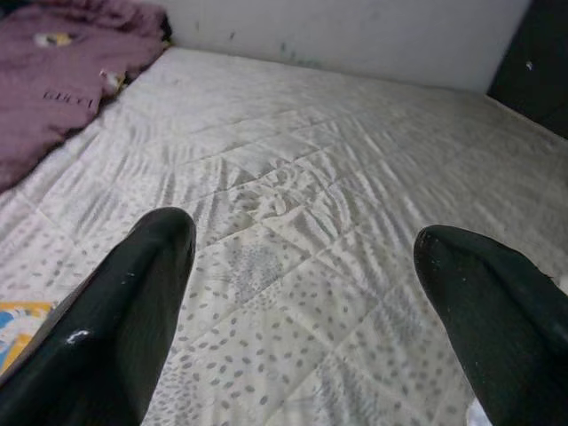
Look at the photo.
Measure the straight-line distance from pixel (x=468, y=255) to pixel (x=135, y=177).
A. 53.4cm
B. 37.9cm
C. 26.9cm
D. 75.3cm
A. 53.4cm
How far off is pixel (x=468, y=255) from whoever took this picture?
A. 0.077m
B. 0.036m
A. 0.077m
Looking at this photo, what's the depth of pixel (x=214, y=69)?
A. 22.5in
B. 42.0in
B. 42.0in
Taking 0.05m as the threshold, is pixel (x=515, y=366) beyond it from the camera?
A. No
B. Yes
B. Yes
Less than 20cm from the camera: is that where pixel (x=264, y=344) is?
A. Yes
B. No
B. No
